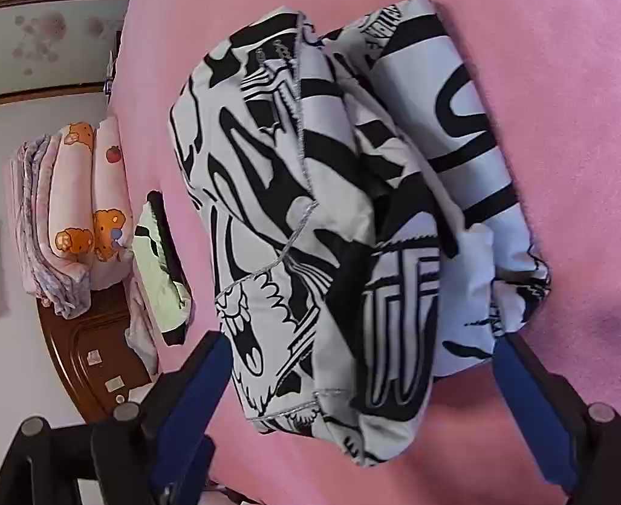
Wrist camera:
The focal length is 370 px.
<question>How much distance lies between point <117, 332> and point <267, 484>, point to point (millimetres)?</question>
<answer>distance from point <117, 332> to point <267, 484> is roughly 1275 millimetres</answer>
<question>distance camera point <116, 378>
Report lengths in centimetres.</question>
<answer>Point <116, 378> lies at roughly 153.1 centimetres from the camera.</answer>
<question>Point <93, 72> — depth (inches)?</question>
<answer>From where the picture was taken, point <93, 72> is about 79.7 inches away.</answer>
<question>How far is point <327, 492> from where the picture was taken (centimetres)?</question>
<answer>Measured from the camera, point <327, 492> is 43.0 centimetres away.</answer>
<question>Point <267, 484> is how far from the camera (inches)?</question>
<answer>Along the camera's viewing axis, point <267, 484> is 25.9 inches out.</answer>
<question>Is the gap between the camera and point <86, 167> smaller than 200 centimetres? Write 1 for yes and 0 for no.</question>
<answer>1</answer>
